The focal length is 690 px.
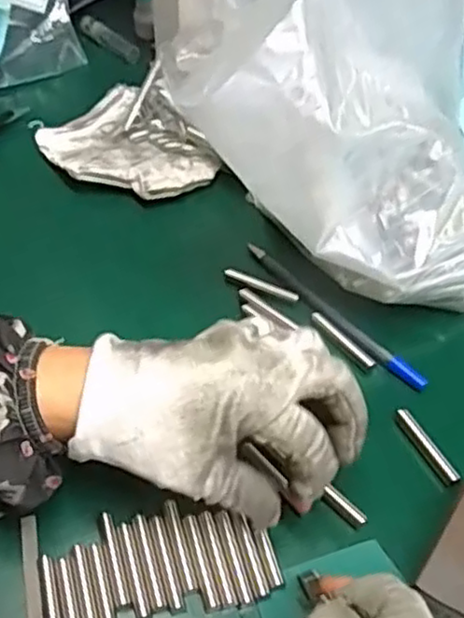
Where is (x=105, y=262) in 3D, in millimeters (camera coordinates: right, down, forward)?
(-89, -30, 499)

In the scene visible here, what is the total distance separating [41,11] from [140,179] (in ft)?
0.610

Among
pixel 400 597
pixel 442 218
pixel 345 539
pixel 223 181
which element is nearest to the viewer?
pixel 400 597

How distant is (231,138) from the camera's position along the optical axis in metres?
0.308

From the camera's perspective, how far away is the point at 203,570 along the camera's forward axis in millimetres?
309

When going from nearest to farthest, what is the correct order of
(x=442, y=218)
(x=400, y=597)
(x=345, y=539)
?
(x=400, y=597) < (x=345, y=539) < (x=442, y=218)

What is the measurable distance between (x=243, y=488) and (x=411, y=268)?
0.166 m

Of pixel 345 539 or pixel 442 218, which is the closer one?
pixel 345 539

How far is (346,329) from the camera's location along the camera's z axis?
413 mm

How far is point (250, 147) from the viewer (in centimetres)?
31.5

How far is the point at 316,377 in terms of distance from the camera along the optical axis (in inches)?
11.87

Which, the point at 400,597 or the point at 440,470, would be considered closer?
the point at 400,597

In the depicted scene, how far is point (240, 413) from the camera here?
0.280 m

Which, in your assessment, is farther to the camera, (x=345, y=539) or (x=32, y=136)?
(x=32, y=136)

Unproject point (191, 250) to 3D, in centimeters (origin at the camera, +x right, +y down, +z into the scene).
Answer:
(-2.7, -3.7, 47.8)

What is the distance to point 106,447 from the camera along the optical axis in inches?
11.06

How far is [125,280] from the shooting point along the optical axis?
0.495 meters

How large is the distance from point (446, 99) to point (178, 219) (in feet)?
0.586

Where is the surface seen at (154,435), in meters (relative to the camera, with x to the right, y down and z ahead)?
(-0.032, 0.052, 0.277)

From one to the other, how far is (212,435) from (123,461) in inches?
1.60

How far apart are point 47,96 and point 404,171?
330 millimetres

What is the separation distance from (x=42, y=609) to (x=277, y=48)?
263mm

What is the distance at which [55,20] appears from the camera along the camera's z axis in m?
0.559
